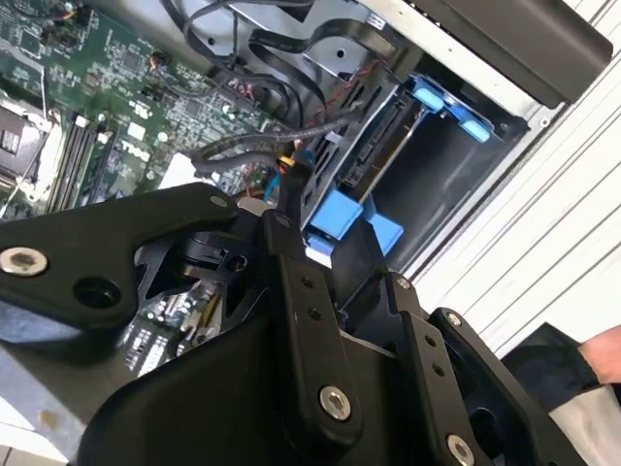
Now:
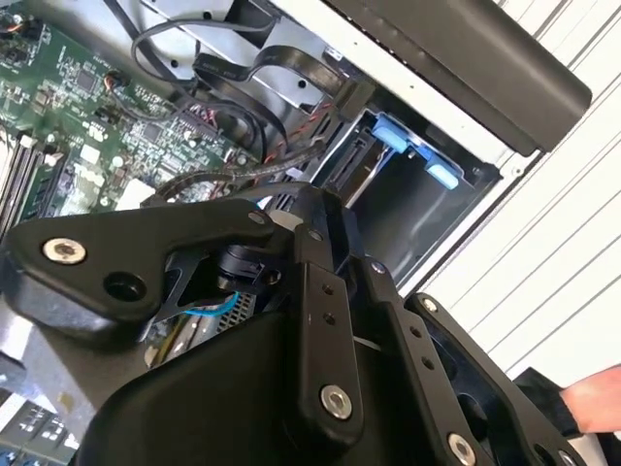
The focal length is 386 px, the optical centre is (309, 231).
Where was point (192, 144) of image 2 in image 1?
[231, 117]
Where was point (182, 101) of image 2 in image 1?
[221, 76]
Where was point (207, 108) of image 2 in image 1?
[244, 82]
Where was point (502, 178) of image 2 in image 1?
[529, 129]
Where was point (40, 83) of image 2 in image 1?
[89, 67]
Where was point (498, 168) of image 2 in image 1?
[526, 120]
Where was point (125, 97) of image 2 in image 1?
[168, 76]
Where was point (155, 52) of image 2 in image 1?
[194, 31]
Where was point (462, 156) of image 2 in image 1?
[493, 112]
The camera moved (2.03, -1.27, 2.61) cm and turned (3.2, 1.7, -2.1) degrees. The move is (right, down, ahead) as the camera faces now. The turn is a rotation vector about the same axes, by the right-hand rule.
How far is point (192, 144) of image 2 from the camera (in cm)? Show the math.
In image 1: (231, 117)
Lens distortion: small
Without the rotation = (231, 117) rotated by (-3.2, -1.7, 2.1) degrees = (224, 136)
Disparity in x = 224 − 192 = 32 px
Pixels from centre = 224 − 309 = -85 px
Depth = (focal length × move right − pixels from centre × move ahead) / disparity = (386 × 2.03 − (-85) × 2.61) / 32 = (783.58 − (-221.85)) / 32 = 1005.43 / 32 = 31.4 cm
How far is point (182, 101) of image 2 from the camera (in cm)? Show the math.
In image 1: (221, 76)
Lens distortion: small
Without the rotation = (221, 76) rotated by (-3.2, -1.7, 2.1) degrees = (216, 96)
Disparity in x = 216 − 182 = 34 px
Pixels from centre = 216 − 309 = -93 px
Depth = (focal length × move right − pixels from centre × move ahead) / disparity = (386 × 2.03 − (-93) × 2.61) / 34 = (783.58 − (-242.73)) / 34 = 1026.31 / 34 = 30.2 cm
